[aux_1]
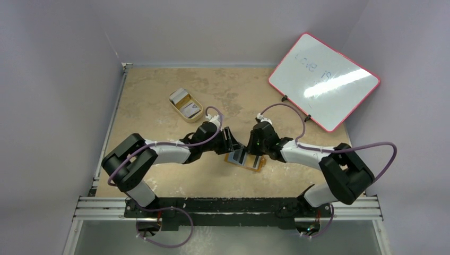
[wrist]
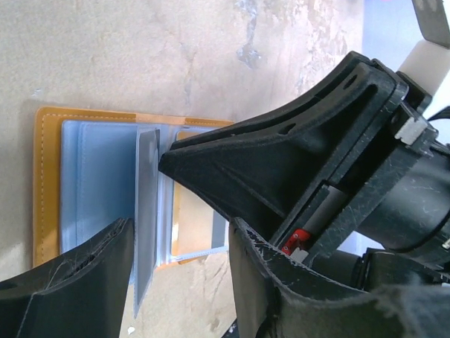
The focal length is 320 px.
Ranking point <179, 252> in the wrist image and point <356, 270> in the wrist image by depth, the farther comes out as point <356, 270> in the wrist image.
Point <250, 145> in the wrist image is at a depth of 161mm.
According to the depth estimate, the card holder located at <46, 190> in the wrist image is 144mm from the camera.
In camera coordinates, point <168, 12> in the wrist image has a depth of 193mm.
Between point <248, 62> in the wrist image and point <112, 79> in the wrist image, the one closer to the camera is point <112, 79> in the wrist image.
